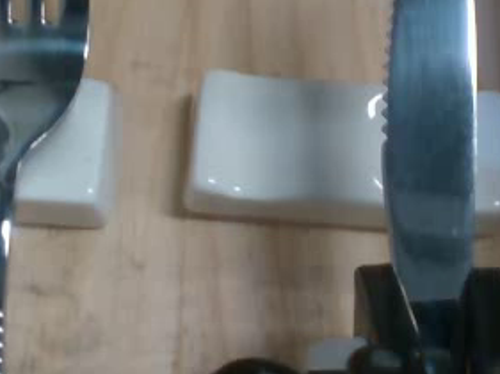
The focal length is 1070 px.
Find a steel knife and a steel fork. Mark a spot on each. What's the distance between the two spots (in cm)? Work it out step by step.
Steel knife: at (433, 127), depth: about 17.9 cm
Steel fork: at (2, 136), depth: about 24.3 cm
Gap across the image: about 8.6 cm
Depth gap = 24.3 - 17.9 = 6.4 cm
Total distance = sqrt(gap across the image^2 + depth gap^2) = sqrt(8.6^2 + 6.4^2) = 10.7 cm
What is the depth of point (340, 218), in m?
0.255
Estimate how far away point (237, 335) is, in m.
0.250
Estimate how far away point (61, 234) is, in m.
0.257
